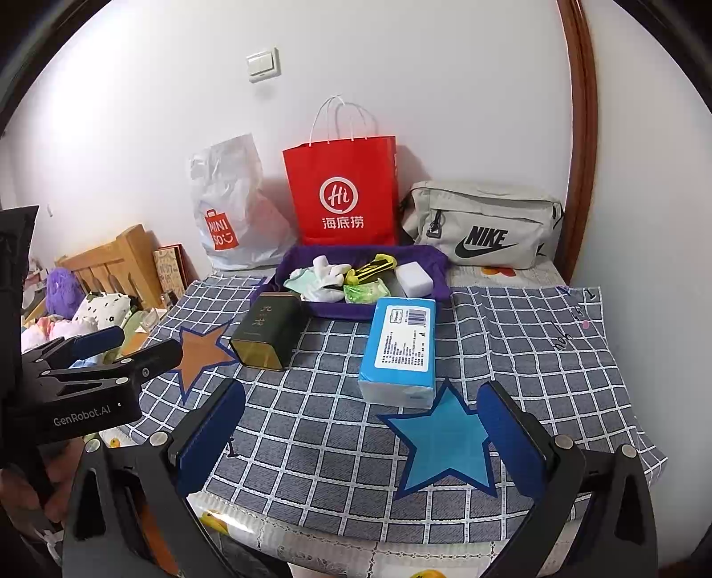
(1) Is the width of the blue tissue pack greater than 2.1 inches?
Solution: Yes
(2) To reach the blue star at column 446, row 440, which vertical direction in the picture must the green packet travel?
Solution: Down
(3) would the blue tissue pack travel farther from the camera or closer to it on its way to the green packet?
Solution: Farther
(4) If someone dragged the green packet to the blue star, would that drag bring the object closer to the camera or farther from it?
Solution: Closer
